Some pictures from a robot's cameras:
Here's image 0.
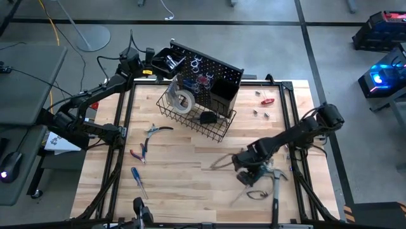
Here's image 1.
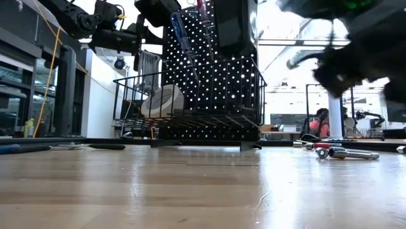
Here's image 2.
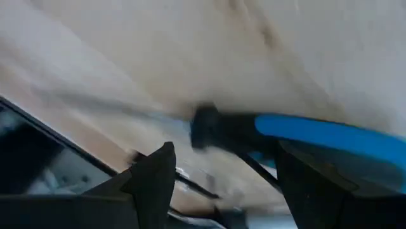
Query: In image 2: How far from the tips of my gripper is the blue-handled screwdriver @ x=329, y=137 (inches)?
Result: 2.4 inches
